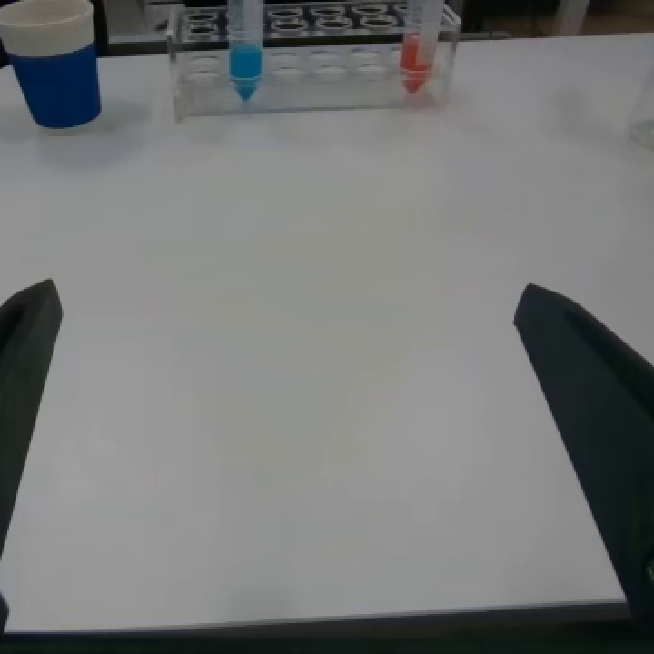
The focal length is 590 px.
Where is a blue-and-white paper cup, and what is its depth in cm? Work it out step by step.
Position in the image: (57, 46)
Edge pixels: (13, 66), (94, 61)
Apparent size = sqrt((94 - 13)^2 + (66 - 61)^2) = 81 px
Physical size ≈ 6.4 cm
Depth = focal length * physical size / apparent size = 590 * 6.4 / 81 = 46.6 cm
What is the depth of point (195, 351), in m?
0.31
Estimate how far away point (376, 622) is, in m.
0.21
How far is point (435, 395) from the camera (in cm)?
28.5
